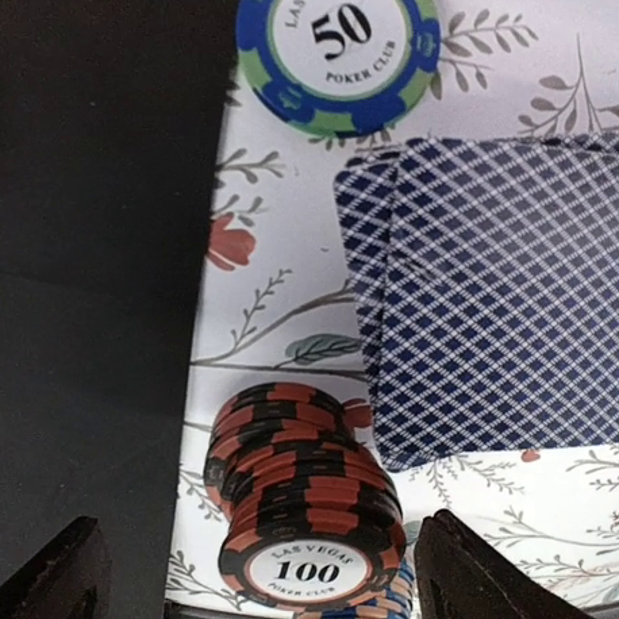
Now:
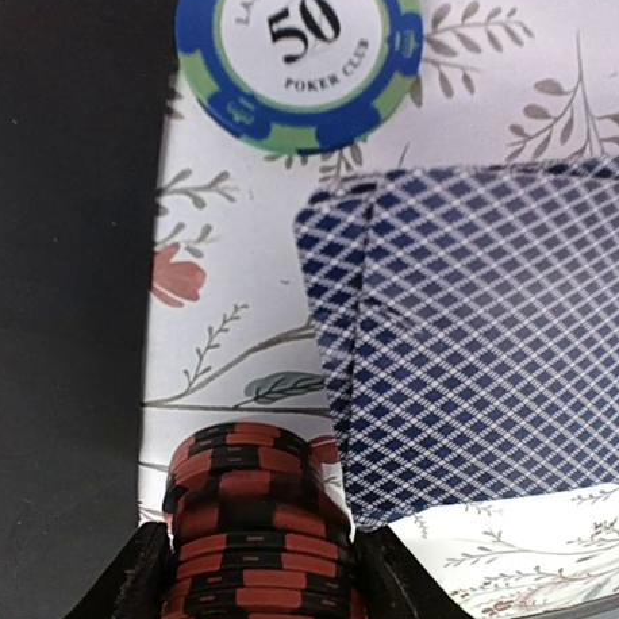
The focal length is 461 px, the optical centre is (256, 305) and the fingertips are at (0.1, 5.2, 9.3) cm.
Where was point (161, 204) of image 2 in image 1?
[219, 178]
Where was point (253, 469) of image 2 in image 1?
[291, 419]
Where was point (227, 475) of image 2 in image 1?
[267, 424]
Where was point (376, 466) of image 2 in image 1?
[402, 409]
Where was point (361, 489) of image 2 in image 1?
[389, 431]
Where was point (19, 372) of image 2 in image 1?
[80, 331]
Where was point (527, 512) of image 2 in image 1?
[547, 494]
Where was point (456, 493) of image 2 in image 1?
[475, 441]
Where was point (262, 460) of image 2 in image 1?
[299, 413]
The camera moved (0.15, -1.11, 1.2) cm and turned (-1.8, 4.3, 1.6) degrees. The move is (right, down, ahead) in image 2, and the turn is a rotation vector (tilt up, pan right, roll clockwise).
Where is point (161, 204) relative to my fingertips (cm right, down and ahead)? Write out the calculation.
In image 1: (219, 178)
Lens distortion: small
Without the rotation = (219, 178) rotated by (1.8, -4.3, -1.6) degrees = (180, 163)
Disparity in y = 163 - 204 = -41 px
Pixels from centre = 163 - 305 = -142 px
Depth = (focal length * move down - pixels from centre * move ahead) / disparity = (461 * (-1.11) - (-142) * 1.2) / (-41) = (-511.71 - (-170.4)) / (-41) = -341.31 / (-41) = 8.3 cm
Right of the camera = (x - centre x) * depth / focal length = (161 - 256) * 8.3 / 461 = -1.7 cm
Down from the camera = (y - centre y) * depth / focal length = (204 - 305) * 8.3 / 461 = -1.8 cm
From the fingertips = (right, down, depth) - fingertips = (-1.7, -1.8, 8.3) - (0.1, 5.2, 9.3) = (-1.8, -7.0, -1.0) cm
Between the fingers? no
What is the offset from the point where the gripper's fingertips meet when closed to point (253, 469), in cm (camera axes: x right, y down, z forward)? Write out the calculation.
In image 1: (291, 419)
Lens distortion: small
Without the rotation = (291, 419) rotated by (1.8, -4.3, -1.6) degrees = (259, 403)
Disparity in y = 403 - 469 = -66 px
Pixels from centre = 403 - 305 = 98 px
Depth = (focal length * move down - pixels from centre * move ahead) / disparity = (461 * (-1.11) - 98 * 1.2) / (-66) = (-511.71 - 117.6) / (-66) = -629.31 / (-66) = 9.5 cm
Right of the camera = (x - centre x) * depth / focal length = (253 - 256) * 9.5 / 461 = -0.1 cm
Down from the camera = (y - centre y) * depth / focal length = (469 - 305) * 9.5 / 461 = 3.4 cm
From the fingertips = (right, down, depth) - fingertips = (-0.1, 3.4, 9.5) - (0.1, 5.2, 9.3) = (-0.2, -1.8, 0.2) cm
Between the fingers? maybe
